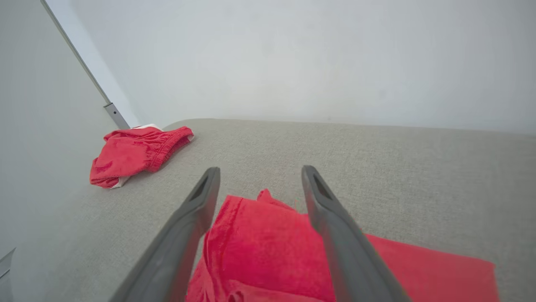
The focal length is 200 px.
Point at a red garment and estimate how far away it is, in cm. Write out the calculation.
Position in the image: (138, 148)
Opposite edges: (92, 166), (191, 130)
Size in pixels = sqrt((191 - 92)^2 + (166 - 130)^2) = 105 px
True size ≈ 19.7 cm
Depth = focal length * true size / size in pixels = 200 * 19.7 / 105 = 37.5 cm
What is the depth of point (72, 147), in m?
0.880
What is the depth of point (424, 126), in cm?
44.8
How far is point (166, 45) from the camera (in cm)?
67.4
